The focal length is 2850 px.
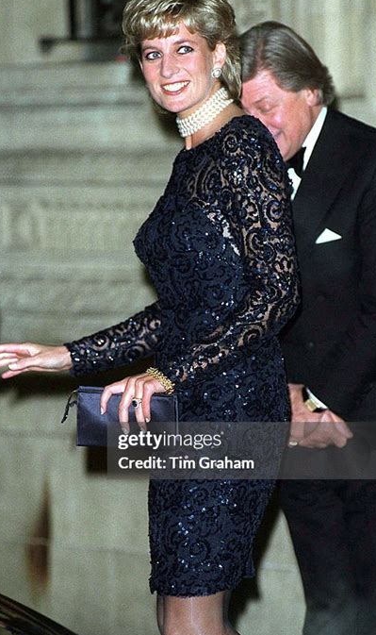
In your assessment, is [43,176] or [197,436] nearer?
[197,436]

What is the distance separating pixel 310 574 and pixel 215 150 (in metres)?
1.95

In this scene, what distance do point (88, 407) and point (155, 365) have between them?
42cm

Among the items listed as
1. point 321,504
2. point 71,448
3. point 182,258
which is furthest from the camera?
point 71,448

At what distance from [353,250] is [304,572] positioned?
3.54 ft

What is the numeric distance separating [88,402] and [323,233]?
3.83 feet

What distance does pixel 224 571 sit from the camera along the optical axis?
20.4ft

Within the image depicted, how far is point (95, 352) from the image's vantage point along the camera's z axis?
269 inches

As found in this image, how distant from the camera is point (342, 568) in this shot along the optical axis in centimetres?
772

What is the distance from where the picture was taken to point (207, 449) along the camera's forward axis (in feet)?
20.6

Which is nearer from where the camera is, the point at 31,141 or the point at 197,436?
the point at 197,436

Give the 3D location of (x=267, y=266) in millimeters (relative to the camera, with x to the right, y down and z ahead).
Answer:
(166, -107, 5996)

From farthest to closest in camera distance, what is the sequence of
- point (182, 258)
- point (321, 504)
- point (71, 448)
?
point (71, 448) → point (321, 504) → point (182, 258)

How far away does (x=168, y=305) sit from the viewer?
6.45 meters

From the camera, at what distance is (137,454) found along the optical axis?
6503mm

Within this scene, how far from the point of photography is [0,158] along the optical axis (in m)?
10.1

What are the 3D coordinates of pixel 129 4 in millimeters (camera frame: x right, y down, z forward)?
(-131, -700, 6392)

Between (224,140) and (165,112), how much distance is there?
0.51 meters

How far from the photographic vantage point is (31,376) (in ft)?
32.4

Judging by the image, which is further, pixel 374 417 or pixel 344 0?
pixel 344 0

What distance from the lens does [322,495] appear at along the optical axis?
7.69 m

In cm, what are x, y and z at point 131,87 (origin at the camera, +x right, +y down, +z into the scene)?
(-19, -77, 961)

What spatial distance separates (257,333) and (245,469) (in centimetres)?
41
